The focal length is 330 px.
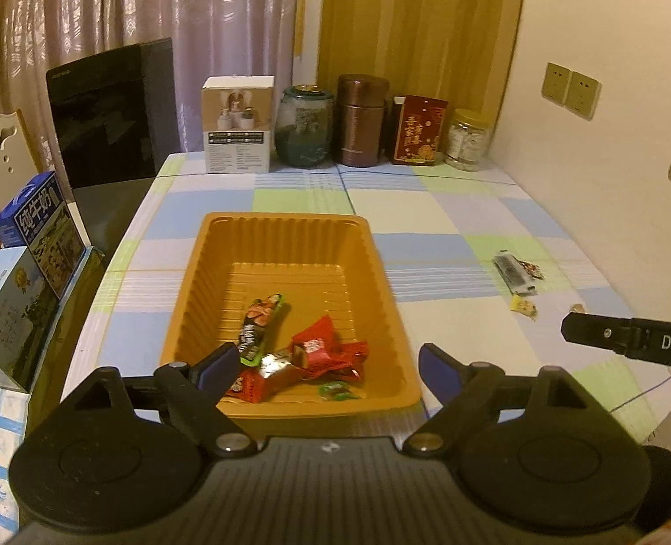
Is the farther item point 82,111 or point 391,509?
point 82,111

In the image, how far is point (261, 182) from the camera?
0.61m

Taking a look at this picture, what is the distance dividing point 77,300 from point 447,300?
3.046ft

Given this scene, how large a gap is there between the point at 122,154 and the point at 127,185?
9.6 cm

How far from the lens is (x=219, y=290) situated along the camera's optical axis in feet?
1.25

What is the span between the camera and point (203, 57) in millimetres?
1193

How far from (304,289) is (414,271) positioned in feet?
0.52

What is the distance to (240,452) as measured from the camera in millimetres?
58

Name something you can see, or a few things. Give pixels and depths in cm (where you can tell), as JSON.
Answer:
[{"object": "green glass jar", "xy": [304, 127]}, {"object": "brown canister", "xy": [362, 121], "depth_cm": 63.4}, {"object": "orange plastic tray", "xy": [286, 226], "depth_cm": 42.0}, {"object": "small green candy", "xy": [336, 390], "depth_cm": 29.9}, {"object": "red tin", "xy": [417, 129], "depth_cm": 66.8}, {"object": "white box", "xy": [237, 125], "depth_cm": 56.1}]

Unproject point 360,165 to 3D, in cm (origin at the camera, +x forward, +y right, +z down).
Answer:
(69.6, 5.6, -23.5)

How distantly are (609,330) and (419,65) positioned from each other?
2.381 feet

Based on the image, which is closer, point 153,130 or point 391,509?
point 391,509

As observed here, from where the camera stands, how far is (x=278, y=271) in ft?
1.42

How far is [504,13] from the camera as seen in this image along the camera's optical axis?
1.808ft

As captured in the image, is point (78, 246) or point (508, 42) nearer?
point (508, 42)

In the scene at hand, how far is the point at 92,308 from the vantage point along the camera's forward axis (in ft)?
1.12

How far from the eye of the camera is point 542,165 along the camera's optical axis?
64.5 cm

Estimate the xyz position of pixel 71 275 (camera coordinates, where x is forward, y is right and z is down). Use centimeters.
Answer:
(71.1, -74.5, 1.1)
